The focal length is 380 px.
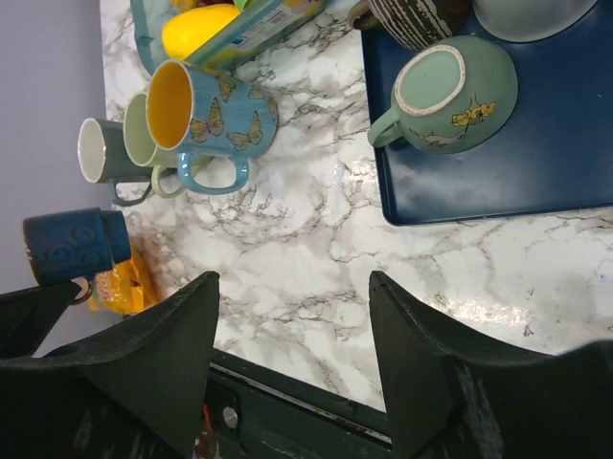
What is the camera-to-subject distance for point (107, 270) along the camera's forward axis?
1.165 feet

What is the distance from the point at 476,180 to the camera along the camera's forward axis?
0.297 meters

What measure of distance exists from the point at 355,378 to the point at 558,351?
18.8cm

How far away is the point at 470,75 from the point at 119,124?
427 millimetres

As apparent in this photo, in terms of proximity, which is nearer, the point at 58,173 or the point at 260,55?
the point at 260,55

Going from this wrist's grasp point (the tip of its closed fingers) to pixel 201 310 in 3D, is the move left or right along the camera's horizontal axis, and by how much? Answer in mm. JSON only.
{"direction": "left", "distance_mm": 28}

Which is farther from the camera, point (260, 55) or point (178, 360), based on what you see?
point (260, 55)

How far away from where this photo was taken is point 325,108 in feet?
1.263

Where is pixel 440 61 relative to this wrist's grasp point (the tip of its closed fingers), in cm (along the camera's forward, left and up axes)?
(9.9, -9.3, 13.3)

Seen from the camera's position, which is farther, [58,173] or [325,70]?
[58,173]

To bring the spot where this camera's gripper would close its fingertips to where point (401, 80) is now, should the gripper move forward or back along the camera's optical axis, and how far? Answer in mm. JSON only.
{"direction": "forward", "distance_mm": 114}

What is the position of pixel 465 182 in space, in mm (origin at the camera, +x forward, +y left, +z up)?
(302, -126, 40)

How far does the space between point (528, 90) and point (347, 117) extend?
0.157 metres

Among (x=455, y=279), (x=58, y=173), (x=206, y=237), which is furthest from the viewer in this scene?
(x=58, y=173)

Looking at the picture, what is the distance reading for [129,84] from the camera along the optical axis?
629 mm

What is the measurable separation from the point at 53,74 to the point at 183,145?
19.02 inches

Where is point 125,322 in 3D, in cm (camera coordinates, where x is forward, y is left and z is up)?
(9.4, 4.6, -2.3)

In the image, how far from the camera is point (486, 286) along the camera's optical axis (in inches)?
11.85

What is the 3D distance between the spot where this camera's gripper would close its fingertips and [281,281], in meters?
0.298

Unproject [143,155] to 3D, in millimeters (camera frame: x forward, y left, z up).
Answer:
(478, 212, 97)

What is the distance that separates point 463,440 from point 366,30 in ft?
1.120

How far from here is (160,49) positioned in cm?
45.0

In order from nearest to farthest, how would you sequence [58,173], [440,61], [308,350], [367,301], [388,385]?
[388,385]
[440,61]
[367,301]
[308,350]
[58,173]

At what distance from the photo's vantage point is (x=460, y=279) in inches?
12.36

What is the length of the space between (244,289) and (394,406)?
0.397m

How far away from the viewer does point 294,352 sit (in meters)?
0.439

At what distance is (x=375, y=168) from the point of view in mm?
355
